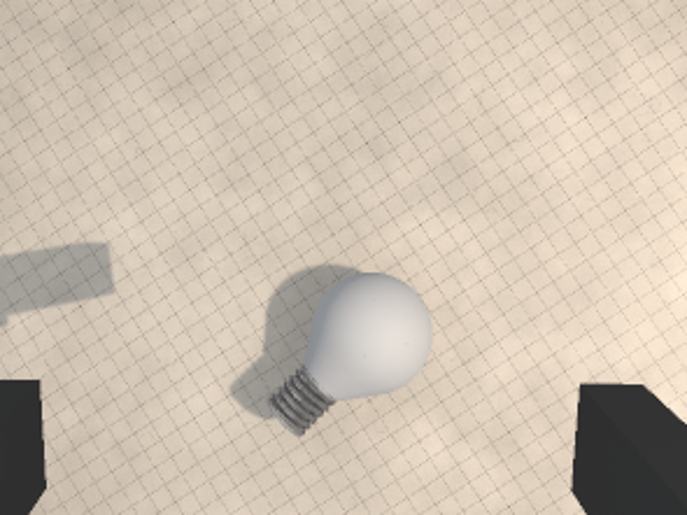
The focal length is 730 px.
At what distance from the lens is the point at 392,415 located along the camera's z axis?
39.5 centimetres

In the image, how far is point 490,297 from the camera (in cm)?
39.3

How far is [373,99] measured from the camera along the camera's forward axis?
1.299 ft

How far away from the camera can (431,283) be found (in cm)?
39.4

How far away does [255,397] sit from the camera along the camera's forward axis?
1.302 feet

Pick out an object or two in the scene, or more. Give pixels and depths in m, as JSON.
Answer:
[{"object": "bulb", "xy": [357, 348], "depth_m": 0.337}]

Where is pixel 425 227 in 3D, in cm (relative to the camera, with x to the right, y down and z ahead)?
(4.3, -1.7, 39.5)

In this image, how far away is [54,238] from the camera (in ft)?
1.315

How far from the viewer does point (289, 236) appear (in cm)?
39.7

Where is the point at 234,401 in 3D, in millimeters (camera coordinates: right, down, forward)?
(-60, 77, 397)

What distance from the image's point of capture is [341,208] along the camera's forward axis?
396 millimetres
